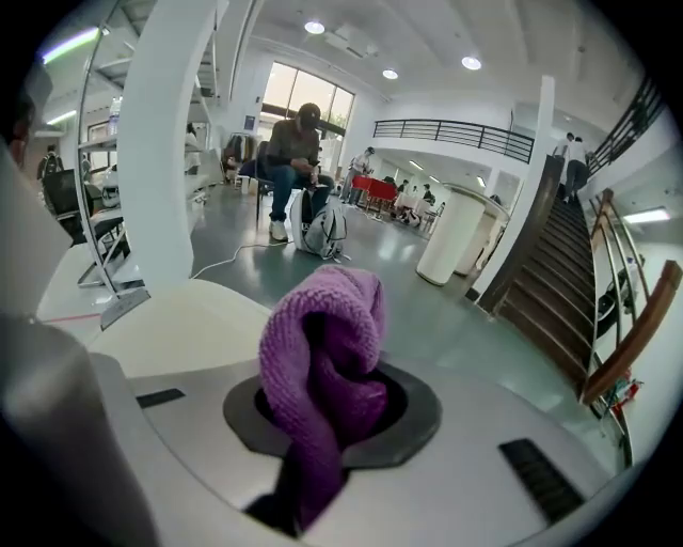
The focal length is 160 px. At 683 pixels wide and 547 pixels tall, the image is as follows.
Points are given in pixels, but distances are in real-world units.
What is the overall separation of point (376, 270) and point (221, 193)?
325.0 centimetres

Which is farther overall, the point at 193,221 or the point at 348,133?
the point at 348,133

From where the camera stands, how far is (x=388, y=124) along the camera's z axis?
5.113 m

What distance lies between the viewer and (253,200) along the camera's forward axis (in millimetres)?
2426

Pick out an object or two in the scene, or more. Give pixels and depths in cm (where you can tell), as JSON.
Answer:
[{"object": "seated person", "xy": [290, 160], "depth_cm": 112.4}, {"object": "backpack", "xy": [320, 230], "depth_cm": 107.6}, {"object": "cream lid", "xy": [183, 321]}, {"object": "cloth", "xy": [320, 363]}]

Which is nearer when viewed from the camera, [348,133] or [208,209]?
[208,209]

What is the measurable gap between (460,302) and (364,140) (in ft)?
24.182

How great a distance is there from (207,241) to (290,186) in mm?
762

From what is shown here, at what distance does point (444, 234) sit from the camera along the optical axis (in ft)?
3.568

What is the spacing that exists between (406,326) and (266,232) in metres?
1.334

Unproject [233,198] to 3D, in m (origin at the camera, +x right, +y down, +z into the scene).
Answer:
(-1.840, -1.231, 2.341)

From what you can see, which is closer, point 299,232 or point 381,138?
point 299,232

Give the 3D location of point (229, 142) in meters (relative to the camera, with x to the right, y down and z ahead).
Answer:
(-3.282, -3.786, 3.482)

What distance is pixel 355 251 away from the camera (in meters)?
1.436

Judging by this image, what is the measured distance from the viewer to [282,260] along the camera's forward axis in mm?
1029

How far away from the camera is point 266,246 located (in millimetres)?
1144

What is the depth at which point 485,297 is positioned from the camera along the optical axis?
3.450 feet

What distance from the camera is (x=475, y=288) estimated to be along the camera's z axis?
44.67 inches
